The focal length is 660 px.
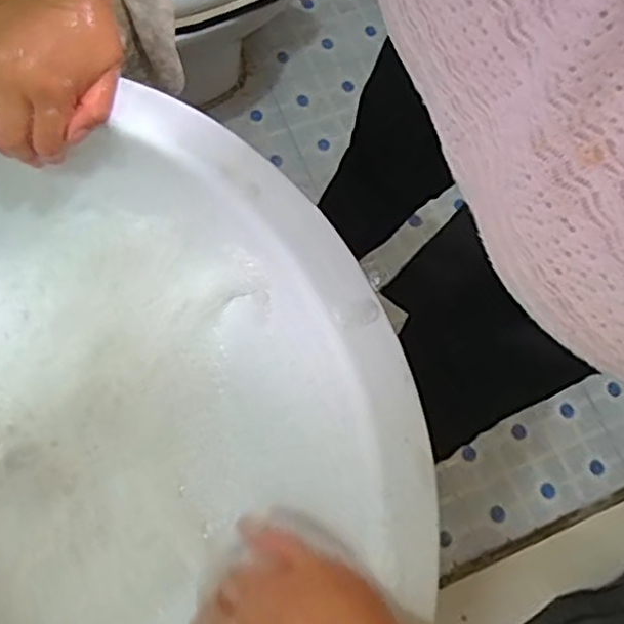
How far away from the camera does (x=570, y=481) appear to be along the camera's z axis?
1.271m

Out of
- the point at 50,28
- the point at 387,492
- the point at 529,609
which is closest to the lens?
the point at 50,28

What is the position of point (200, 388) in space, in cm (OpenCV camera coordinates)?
(-8.4, 5.5, 48.9)

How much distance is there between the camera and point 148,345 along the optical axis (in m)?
0.488

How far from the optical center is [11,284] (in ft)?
1.527

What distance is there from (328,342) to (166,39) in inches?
20.29

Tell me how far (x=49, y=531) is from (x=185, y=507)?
0.317 ft

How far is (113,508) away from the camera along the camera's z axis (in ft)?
1.564

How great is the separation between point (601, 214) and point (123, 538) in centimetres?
38.5

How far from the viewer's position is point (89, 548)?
1.537 ft

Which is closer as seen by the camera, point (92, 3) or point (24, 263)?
point (92, 3)

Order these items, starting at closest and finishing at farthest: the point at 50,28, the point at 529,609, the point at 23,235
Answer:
the point at 50,28 → the point at 23,235 → the point at 529,609

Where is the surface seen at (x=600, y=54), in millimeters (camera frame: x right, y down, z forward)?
(77, -71, 189)

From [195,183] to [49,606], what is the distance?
301mm

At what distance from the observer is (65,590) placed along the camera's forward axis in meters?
0.460

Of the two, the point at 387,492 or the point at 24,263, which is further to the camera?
the point at 24,263

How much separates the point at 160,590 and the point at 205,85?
0.981 meters

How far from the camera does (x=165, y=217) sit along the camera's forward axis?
45.4cm

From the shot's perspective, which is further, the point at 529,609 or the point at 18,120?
the point at 529,609

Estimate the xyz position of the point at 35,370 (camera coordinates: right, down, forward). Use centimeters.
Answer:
(-20.5, 4.4, 47.3)

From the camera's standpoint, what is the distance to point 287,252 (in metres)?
0.423

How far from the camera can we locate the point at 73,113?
37.8 centimetres
